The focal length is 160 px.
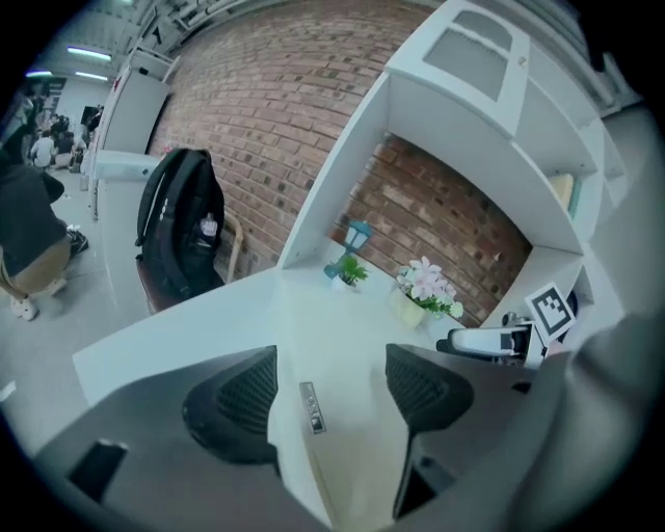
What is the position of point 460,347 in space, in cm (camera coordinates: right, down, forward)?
(14.7, 9.3, 13.9)

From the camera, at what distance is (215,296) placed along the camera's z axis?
21.9 cm

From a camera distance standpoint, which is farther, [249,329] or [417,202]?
[417,202]

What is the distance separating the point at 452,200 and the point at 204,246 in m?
0.938

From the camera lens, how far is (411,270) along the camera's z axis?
0.362 meters

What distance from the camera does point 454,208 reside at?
0.478 meters

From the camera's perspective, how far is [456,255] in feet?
1.695

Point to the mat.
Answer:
(313,408)

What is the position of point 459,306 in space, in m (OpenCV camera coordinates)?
(0.303, 0.094, 0.309)

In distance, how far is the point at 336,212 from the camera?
0.493 metres

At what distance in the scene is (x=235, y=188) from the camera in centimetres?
68.7

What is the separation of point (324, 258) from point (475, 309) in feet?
2.260

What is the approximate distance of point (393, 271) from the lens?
0.598m

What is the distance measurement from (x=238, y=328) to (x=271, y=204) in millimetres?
605

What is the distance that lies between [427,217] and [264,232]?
0.696m

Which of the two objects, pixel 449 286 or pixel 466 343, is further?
pixel 449 286

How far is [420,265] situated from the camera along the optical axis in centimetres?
35.5

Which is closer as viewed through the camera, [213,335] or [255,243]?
[213,335]
